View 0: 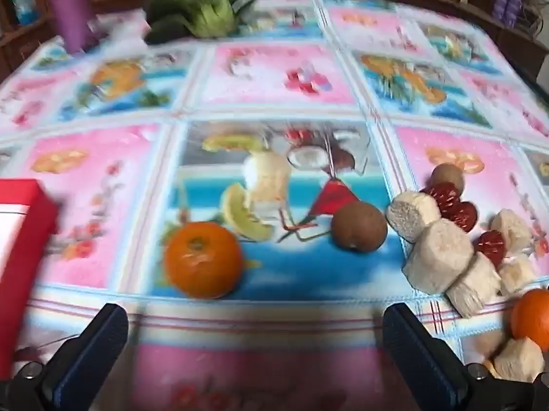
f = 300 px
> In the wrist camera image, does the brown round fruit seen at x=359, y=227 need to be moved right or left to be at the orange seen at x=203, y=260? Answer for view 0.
left
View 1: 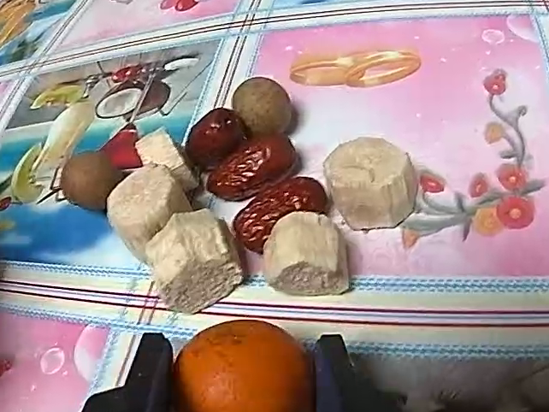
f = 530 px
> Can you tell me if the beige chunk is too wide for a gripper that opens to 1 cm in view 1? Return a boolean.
true
